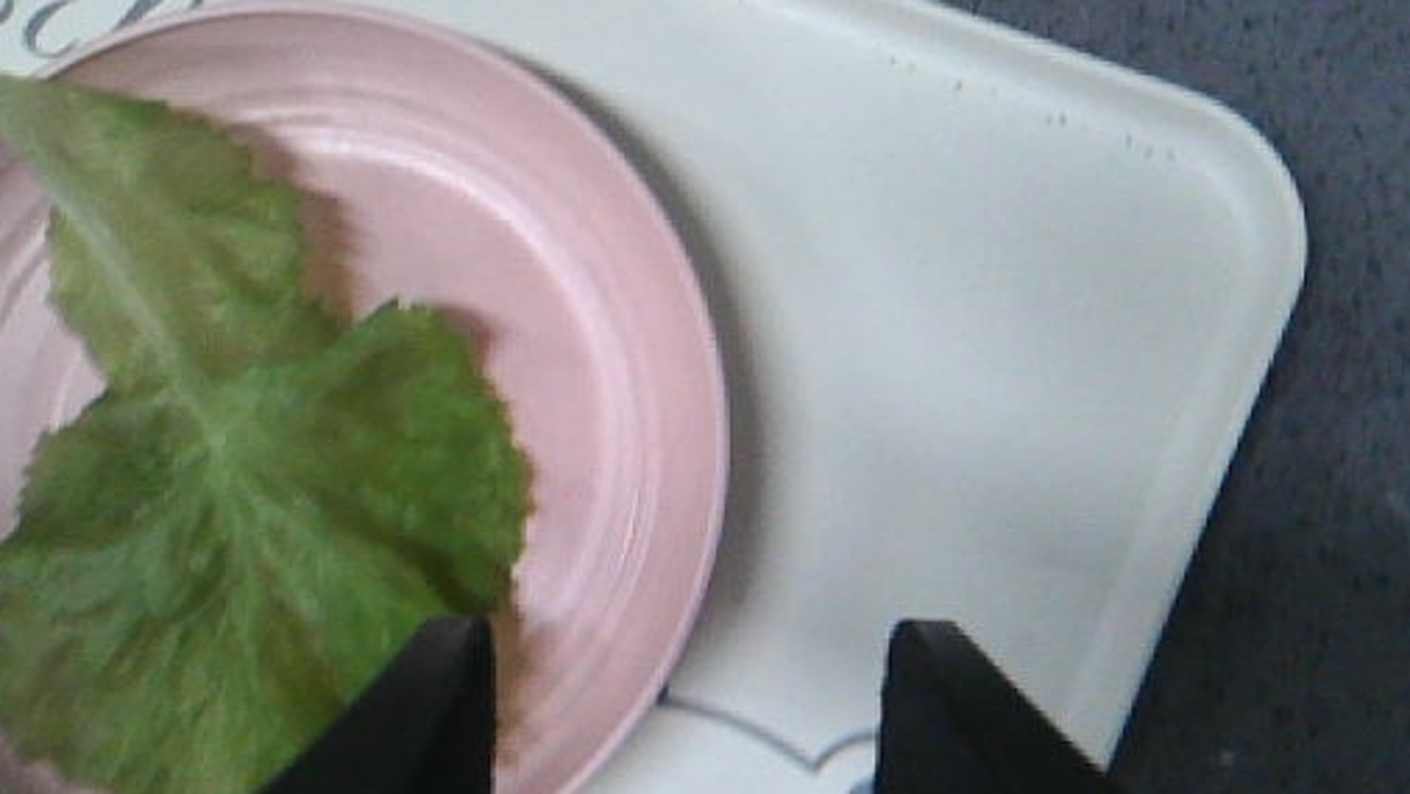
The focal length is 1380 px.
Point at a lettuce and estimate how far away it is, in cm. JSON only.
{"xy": [288, 483], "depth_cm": 28.8}
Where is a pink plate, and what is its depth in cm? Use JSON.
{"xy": [475, 199], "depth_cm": 31.5}
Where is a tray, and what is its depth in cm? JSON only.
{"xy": [1001, 260], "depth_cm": 30.3}
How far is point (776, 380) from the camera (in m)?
0.305
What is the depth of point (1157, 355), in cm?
29.7
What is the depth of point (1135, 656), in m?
0.282
